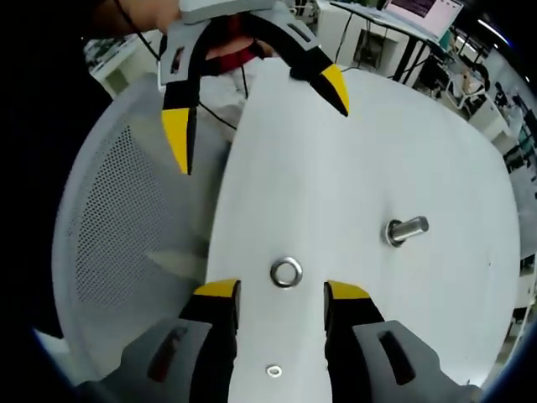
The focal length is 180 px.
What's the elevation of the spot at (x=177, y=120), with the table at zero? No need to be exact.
It's 13 centimetres up.
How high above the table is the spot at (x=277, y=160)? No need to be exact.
Its height is 0 centimetres.
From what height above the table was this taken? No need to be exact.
It's 20 centimetres up.
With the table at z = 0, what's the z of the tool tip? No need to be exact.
I'd estimate 6 centimetres.
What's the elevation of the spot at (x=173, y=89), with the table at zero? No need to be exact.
Its height is 14 centimetres.
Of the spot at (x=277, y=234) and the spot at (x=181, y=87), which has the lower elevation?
The spot at (x=277, y=234) is lower.
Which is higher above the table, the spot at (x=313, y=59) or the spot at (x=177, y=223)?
It's the spot at (x=313, y=59).
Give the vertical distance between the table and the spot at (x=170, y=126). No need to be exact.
It's 13 centimetres up.
